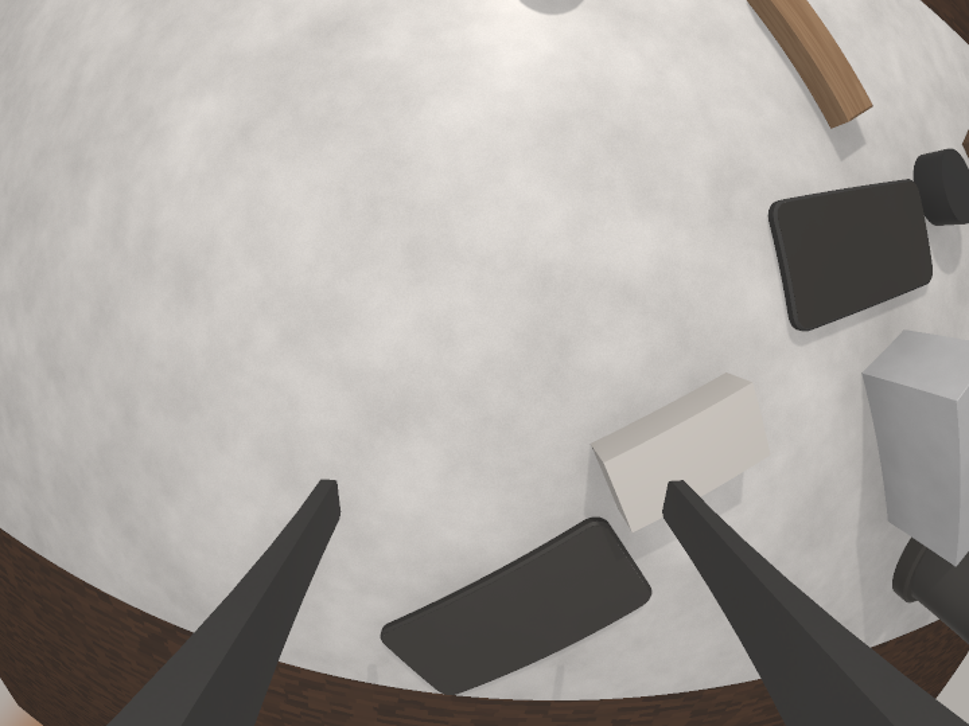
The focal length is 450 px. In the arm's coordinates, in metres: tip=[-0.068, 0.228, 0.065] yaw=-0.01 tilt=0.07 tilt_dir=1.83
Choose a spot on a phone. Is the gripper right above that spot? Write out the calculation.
Phone: pixel (521, 611)
Spot straight below the gripper: (494, 406)
Gap right in the picture ≈ 0.019 m
Gap up in the picture ≈ -0.120 m
Picture right, in the arm's axes = (cos(yaw), sin(yaw)) = (cos(-0.01), sin(-0.01)) = (1.000, -0.010)
Picture up, in the arm's axes = (-sin(yaw), cos(yaw)) = (0.010, 1.000)
Move = gap right × picture right + gap up × picture up = 0.019 × (1.000, -0.010) + (-0.120) × (0.010, 1.000) = (0.018, -0.120) m
Goal = tip + move = (-0.068, 0.228) + (0.018, -0.120) = (-0.050, 0.108) m
Distance to move = √(0.018² + (-0.120)²) = 0.121 m
Lined up (within 0.02 m)? 0.121 ≥ 0.02, so no
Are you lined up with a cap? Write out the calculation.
Cap: pixel (944, 187)
Spot straight below the gripper: (494, 406)
Gap right in the picture ≈ 0.296 m
Gap up in the picture ≈ 0.152 m
Picture right, in the arm's axes = (cos(yaw), sin(yaw)) = (cos(-0.01), sin(-0.01)) = (1.000, -0.010)
Picture up, in the arm's axes = (-sin(yaw), cos(yaw)) = (0.010, 1.000)
Move = gap right × picture right + gap up × picture up = 0.296 × (1.000, -0.010) + 0.152 × (0.010, 1.000) = (0.298, 0.149) m
Goal = tip + move = (-0.068, 0.228) + (0.298, 0.149) = (0.230, 0.377) m
Distance to move = √(0.298² + 0.149²) = 0.333 m
Lined up (within 0.02 m)? 0.333 ≥ 0.02, so no
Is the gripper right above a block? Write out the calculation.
Block: pixel (683, 448)
Spot straight below the gripper: (494, 406)
Gap right in the picture ≈ 0.088 m
Gap up in the picture ≈ -0.012 m
Picture right, in the arm's axes = (cos(yaw), sin(yaw)) = (cos(-0.01), sin(-0.01)) = (1.000, -0.010)
Picture up, in the arm's axes = (-sin(yaw), cos(yaw)) = (0.010, 1.000)
Move = gap right × picture right + gap up × picture up = 0.088 × (1.000, -0.010) + (-0.012) × (0.010, 1.000) = (0.088, -0.013) m
Goal = tip + move = (-0.068, 0.228) + (0.088, -0.013) = (0.020, 0.215) m
Distance to move = √(0.088² + (-0.013)²) = 0.089 m
Lined up (within 0.02 m)? 0.089 ≥ 0.02, so no
